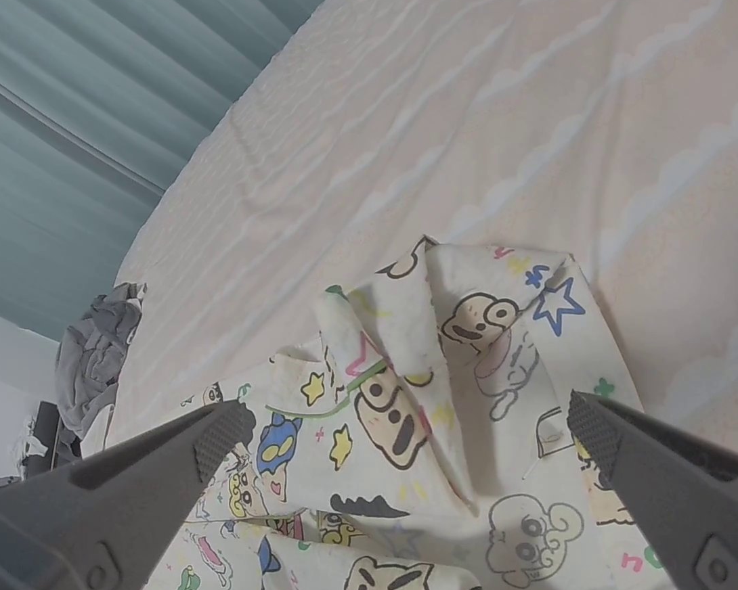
1. Which of the two, the spot at pixel <292, 227> or the spot at pixel <363, 485>, is further from the camera?
[A] the spot at pixel <292, 227> [B] the spot at pixel <363, 485>
[A]
2. What's the camera depth reading for the spot at pixel <545, 344>?
[A] 11.6 inches [B] 5.8 inches
[B]
3. Checking: how far is the spot at pixel <374, 126> from my camera right now?
[A] 2.7 inches [B] 28.1 inches [C] 5.9 inches [D] 12.8 inches
[D]
4. How far does the spot at pixel <630, 258> lie from the point of view of this shot?
[A] 1.4 inches [B] 2.7 inches [C] 5.2 inches
[C]
5. Distance of the spot at pixel <653, 113> from camera < 9.3 inches?
[A] Yes [B] No
[A]
